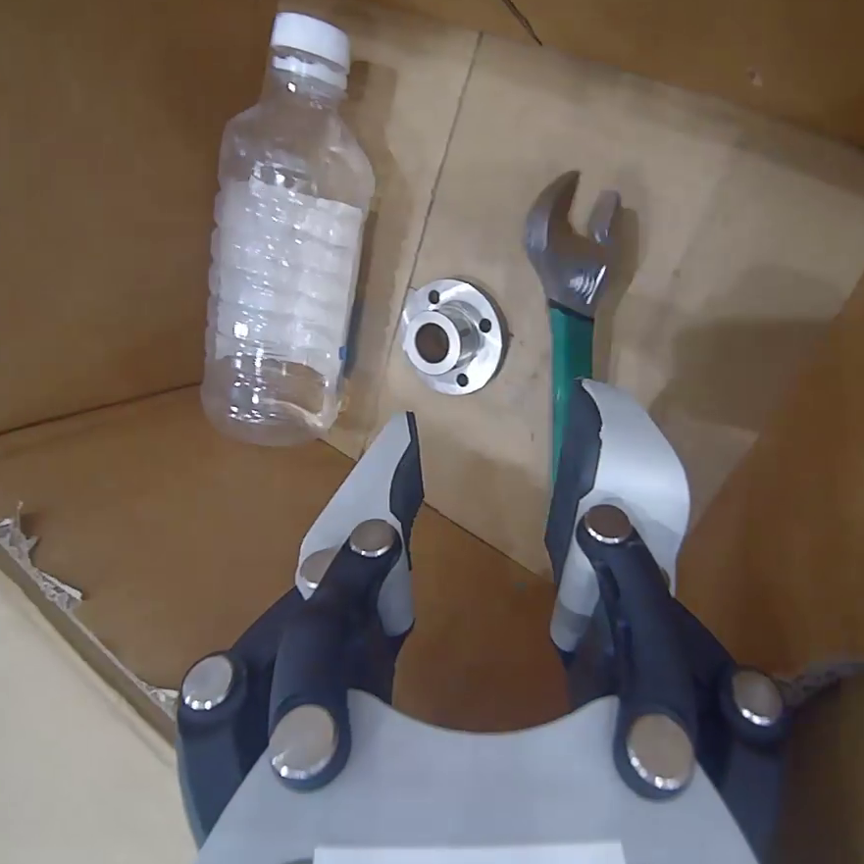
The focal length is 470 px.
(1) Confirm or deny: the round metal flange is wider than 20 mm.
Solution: Yep
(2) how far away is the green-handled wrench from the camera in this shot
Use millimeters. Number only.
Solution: 179
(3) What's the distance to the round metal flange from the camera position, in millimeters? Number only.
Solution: 210
